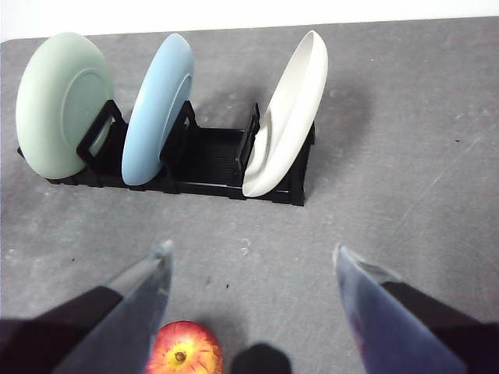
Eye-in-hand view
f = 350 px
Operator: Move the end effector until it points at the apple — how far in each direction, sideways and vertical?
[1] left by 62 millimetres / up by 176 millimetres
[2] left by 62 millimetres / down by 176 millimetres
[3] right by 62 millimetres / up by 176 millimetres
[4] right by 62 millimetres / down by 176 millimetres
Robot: [2] left by 62 millimetres / down by 176 millimetres
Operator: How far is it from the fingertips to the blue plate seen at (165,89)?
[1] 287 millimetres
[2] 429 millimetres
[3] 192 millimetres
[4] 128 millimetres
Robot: [1] 287 millimetres
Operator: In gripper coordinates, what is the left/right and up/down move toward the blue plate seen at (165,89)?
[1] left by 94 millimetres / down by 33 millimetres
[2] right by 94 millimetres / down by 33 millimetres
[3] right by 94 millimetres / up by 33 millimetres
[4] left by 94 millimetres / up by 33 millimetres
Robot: [4] left by 94 millimetres / up by 33 millimetres
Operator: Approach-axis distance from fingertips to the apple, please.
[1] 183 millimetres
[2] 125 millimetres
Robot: [2] 125 millimetres
